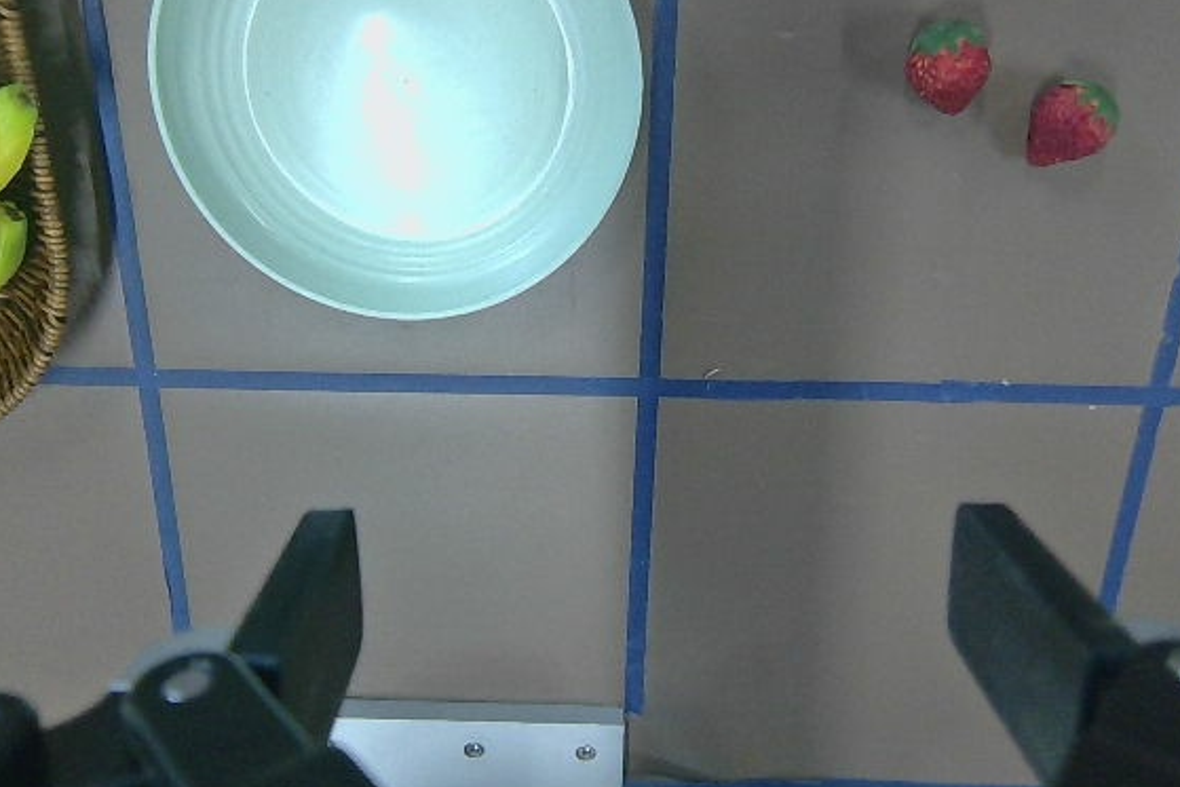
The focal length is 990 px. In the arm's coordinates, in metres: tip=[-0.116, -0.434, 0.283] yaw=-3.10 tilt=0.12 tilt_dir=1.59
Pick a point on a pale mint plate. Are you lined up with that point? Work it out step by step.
Pale mint plate: at (393, 49)
Going straight down, the gripper lands at: (624, 176)
Error right in the image ≈ -0.095 m
Error up in the image ≈ 0.051 m
Image right, in the arm's axes = (cos(yaw), sin(yaw)) = (cos(-3.10), sin(-3.10)) = (-0.999, -0.042)
Image up, in the arm's axes = (-sin(yaw), cos(yaw)) = (0.042, -0.999)
Move = error right × image right + error up × image up = -0.095 × (-0.999, -0.042) + 0.051 × (0.042, -0.999) = (0.097, -0.047) m
New position = tip + move = (-0.116, -0.434) + (0.097, -0.047) = (-0.019, -0.481) m
Distance to move = √(0.097² + (-0.047)²) = 0.108 m
Lined up (within 0.02 m)? 0.108 ≥ 0.02, so no
